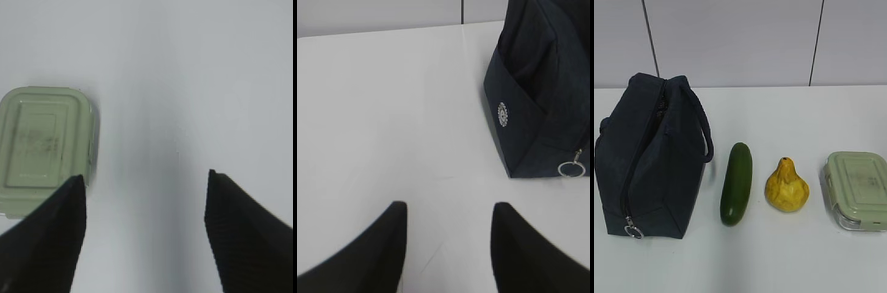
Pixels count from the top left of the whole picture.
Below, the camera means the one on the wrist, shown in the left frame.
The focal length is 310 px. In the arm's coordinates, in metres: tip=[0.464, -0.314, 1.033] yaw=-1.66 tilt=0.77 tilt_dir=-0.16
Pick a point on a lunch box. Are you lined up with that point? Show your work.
Lunch box: at (40, 150)
Spot straight below the gripper: (130, 226)
Gap right in the image ≈ -0.094 m
Gap up in the image ≈ 0.074 m
Image right, in the arm's axes = (cos(yaw), sin(yaw)) = (cos(-1.66), sin(-1.66)) = (-0.089, -0.996)
Image up, in the arm's axes = (-sin(yaw), cos(yaw)) = (0.996, -0.089)
Move = gap right × image right + gap up × image up = -0.094 × (-0.089, -0.996) + 0.074 × (0.996, -0.089) = (0.082, 0.087) m
Target = tip + move = (0.464, -0.314) + (0.082, 0.087) = (0.546, -0.227) m
Length of the move = √(0.082² + 0.087²) = 0.120 m
Lined up (within 0.02 m)? 0.120 ≥ 0.02, so no
